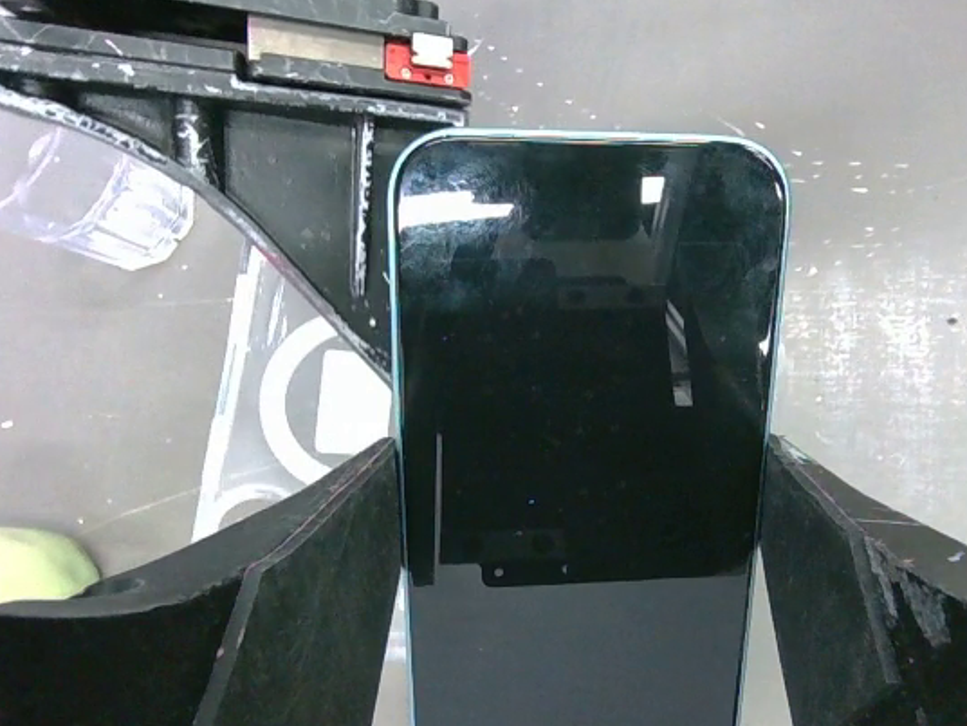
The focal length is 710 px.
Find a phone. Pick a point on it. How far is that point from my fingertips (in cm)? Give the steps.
Where the fingertips would meet: at (581, 457), depth ≈ 14.9 cm
Phone: at (587, 279), depth ≈ 12.5 cm
Ahead = object depth - fingertip depth = 12.5 - 14.9 = -2.4 cm
Right of the fingertips ≈ 0.1 cm
Down from the fingertips ≈ -3.5 cm
Distance = sqrt(ahead^2 + right^2 + down^2) = sqrt((-2.4)^2 + 0.1^2 + (-3.5)^2) = 4.2 cm
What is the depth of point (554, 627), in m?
0.142
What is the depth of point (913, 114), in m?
0.303
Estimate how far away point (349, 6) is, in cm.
15.1
